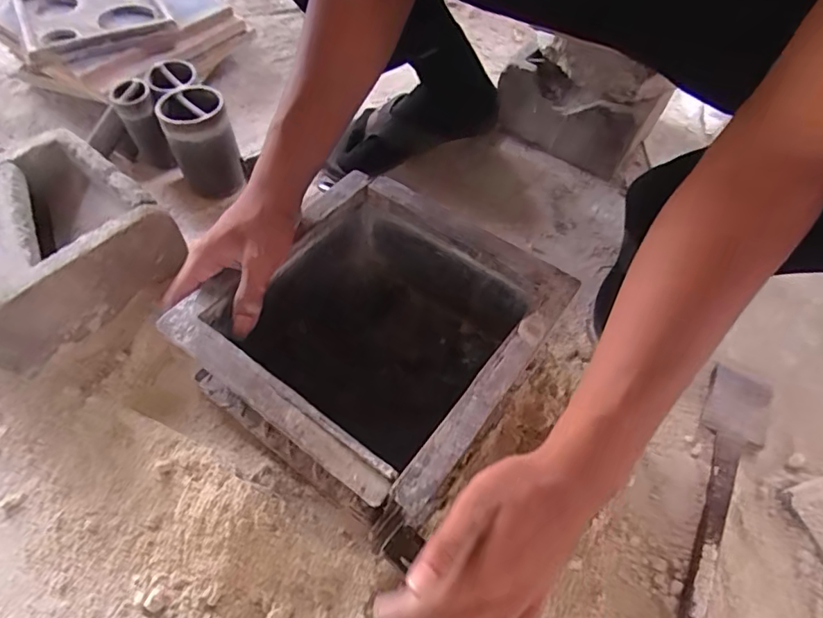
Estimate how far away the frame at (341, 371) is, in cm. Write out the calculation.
Edge pixels: (157, 320), (446, 494)
True size ≈ 30.5 cm
Apparent size = √((446 - 157)² + (494 - 320)²) = 337 px
Focal length ≈ 510 px
Depth = focal length · true size / apparent size = 510 · 30.5 / 337 = 46.2 cm
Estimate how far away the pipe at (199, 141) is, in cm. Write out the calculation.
Edge pixels: (183, 86), (224, 198)
True size ≈ 14.7 cm
Apparent size = √((224 - 183)² + (198 - 86)²) = 119 px
Depth = focal length · true size / apparent size = 510 · 14.7 / 119 = 63.0 cm
